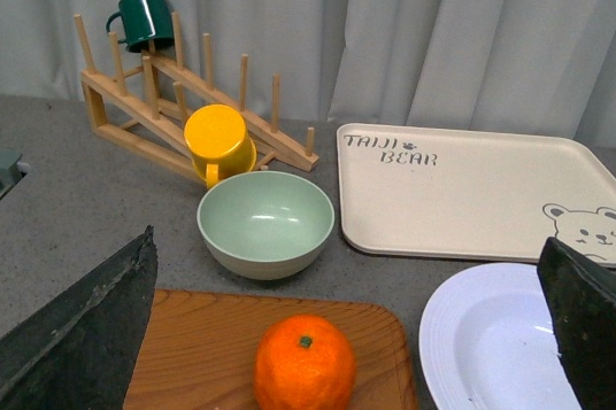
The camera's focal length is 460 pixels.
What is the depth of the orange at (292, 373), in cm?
31.7
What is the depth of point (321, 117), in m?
0.755
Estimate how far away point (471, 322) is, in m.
0.409
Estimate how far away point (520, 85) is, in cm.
69.4
